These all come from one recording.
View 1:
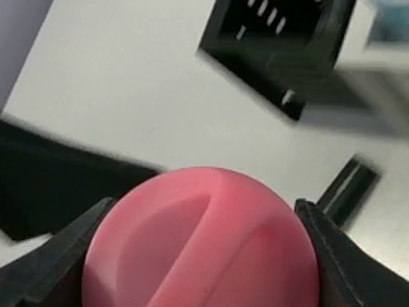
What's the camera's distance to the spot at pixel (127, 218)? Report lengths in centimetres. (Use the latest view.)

10.8

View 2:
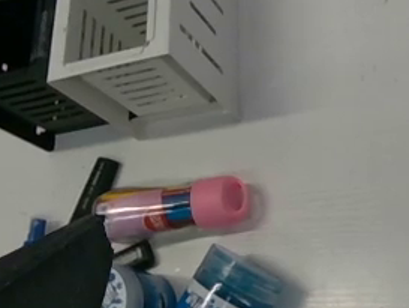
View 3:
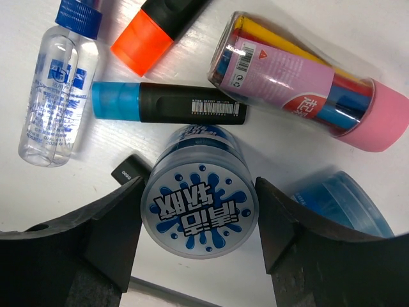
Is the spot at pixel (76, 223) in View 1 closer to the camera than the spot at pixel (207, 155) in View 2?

yes

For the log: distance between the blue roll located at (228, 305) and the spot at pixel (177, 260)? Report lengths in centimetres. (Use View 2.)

11.0

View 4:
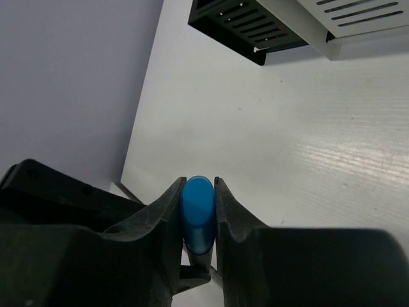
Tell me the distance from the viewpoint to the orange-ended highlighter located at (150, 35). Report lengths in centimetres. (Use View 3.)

15.2

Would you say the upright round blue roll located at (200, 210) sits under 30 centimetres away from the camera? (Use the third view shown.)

yes

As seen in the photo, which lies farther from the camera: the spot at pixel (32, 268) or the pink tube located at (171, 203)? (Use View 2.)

pink tube located at (171, 203)

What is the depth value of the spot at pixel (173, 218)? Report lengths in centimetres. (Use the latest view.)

8.6

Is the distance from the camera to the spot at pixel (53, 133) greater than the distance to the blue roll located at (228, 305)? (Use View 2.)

yes

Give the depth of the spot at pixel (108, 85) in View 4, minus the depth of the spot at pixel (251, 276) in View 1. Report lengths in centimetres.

61.9

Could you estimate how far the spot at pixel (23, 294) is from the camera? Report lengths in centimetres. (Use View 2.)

10.9

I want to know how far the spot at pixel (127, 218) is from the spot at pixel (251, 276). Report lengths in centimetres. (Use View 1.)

2.5

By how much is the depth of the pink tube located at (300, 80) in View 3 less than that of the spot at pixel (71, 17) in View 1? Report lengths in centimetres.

63.1

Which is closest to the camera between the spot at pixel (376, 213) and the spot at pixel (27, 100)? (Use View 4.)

spot at pixel (376, 213)

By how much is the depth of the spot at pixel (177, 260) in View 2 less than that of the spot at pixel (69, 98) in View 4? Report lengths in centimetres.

14.8

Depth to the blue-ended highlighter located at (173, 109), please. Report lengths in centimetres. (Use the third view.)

16.9

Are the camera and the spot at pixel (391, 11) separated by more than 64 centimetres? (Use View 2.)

no

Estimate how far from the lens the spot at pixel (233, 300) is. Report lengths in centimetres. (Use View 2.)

41.9

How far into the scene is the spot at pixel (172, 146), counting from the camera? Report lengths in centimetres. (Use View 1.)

56.7

